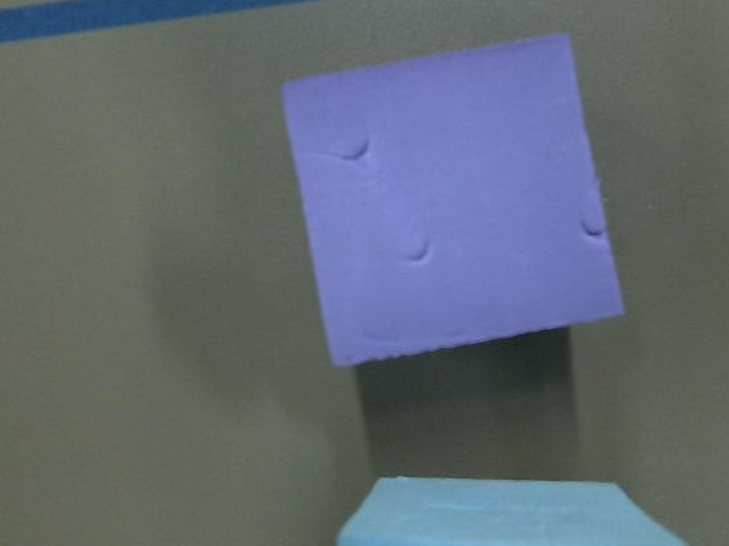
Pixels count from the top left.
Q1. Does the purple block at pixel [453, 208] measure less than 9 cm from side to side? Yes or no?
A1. Yes

